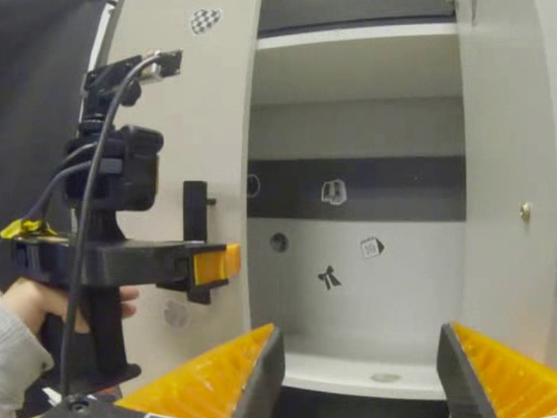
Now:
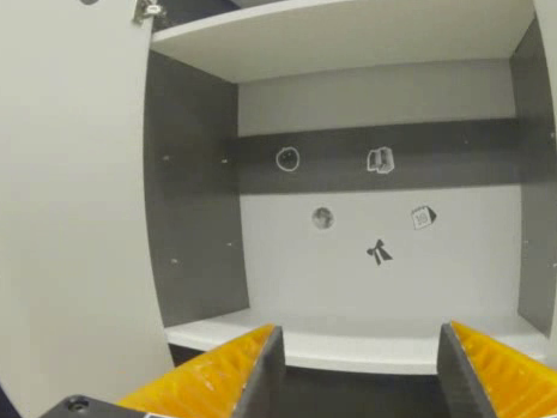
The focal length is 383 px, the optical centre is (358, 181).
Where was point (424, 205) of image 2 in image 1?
[373, 236]
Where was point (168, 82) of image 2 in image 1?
hidden
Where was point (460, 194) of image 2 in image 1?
[406, 228]
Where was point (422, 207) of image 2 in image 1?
[370, 238]
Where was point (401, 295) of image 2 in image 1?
[349, 320]
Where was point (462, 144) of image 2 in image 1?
[412, 178]
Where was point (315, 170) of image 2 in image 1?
[275, 197]
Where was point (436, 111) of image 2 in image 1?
[389, 146]
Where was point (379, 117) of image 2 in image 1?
[335, 150]
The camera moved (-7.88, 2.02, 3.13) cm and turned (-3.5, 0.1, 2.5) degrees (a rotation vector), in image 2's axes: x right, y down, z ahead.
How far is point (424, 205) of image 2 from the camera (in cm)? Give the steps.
Match in image 1: (373, 236)
Lens distortion: too large to triangulate
Depth by eye ≈ 60.2 cm
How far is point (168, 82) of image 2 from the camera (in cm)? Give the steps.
Match in image 1: hidden, so can't triangulate
Depth by eye ≈ 47.5 cm
